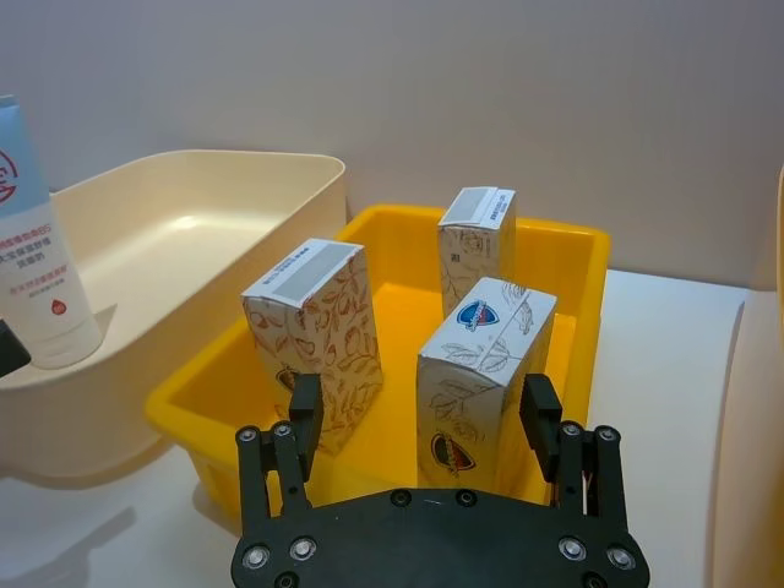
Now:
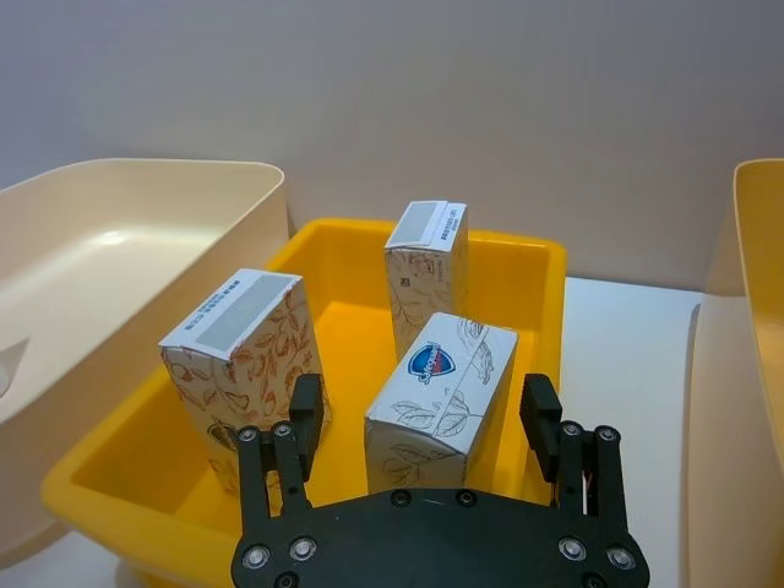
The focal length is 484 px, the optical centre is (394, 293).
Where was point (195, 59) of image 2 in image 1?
[269, 59]
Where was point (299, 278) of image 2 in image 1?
[361, 247]
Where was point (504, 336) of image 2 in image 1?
[544, 298]
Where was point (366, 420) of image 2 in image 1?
[419, 358]
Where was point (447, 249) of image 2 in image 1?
[496, 227]
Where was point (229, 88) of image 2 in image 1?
[298, 86]
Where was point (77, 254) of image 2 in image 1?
[156, 235]
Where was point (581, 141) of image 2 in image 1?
[630, 136]
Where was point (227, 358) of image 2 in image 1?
[299, 306]
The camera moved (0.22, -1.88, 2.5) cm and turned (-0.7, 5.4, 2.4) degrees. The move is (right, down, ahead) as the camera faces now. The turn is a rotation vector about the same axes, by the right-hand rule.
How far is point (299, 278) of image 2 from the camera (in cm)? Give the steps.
In image 1: (361, 247)
Lens distortion: small
Corrected for the turn = (361, 247) rotated by (0.7, -5.4, -2.4) degrees = (313, 243)
Disparity in y = 243 − 278 = -35 px
Pixels from centre = 243 − 293 = -50 px
Depth = (focal length × move down − pixels from centre × move ahead) / disparity = (484 × (-1.88) − (-50) × 2.5) / (-35) = (-909.92 − (-125)) / (-35) = -784.92 / (-35) = 22.4 cm
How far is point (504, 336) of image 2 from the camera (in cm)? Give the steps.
In image 1: (544, 298)
Lens distortion: small
Corrected for the turn = (544, 298) rotated by (0.7, -5.4, -2.4) degrees = (495, 287)
Disparity in y = 287 − 336 = -49 px
Pixels from centre = 287 − 293 = -6 px
Depth = (focal length × move down − pixels from centre × move ahead) / disparity = (484 × (-1.88) − (-6) × 2.5) / (-49) = (-909.92 − (-15)) / (-49) = -894.92 / (-49) = 18.3 cm
